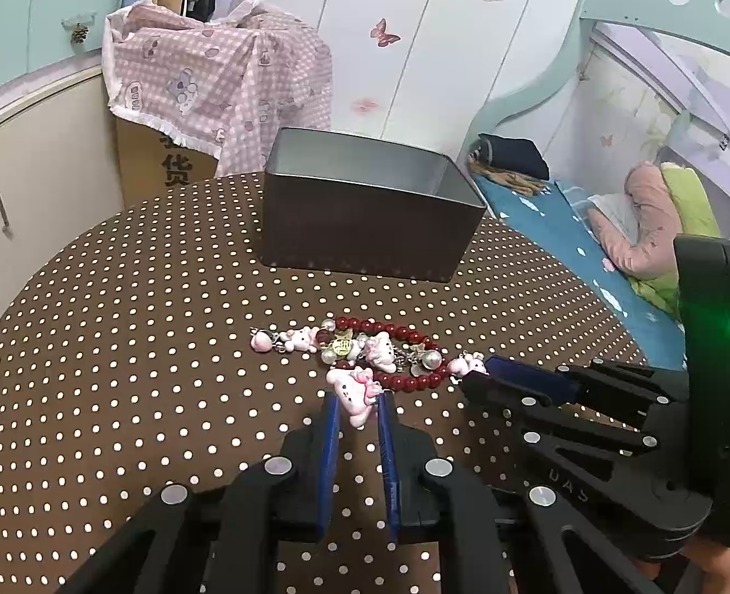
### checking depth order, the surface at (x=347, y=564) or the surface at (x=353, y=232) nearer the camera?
I'd say the surface at (x=347, y=564).

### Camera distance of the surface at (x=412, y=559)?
Estimated at 11.6 cm.

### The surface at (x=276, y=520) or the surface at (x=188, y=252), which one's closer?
The surface at (x=276, y=520) is closest.

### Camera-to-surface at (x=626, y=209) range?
I'd estimate 113.4 cm.

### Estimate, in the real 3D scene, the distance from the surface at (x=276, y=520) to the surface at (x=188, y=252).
roughly 20.5 cm

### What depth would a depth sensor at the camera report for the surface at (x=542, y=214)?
I'd say 122.1 cm.

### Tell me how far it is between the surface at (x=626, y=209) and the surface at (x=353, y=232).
Close to 151.7 cm.

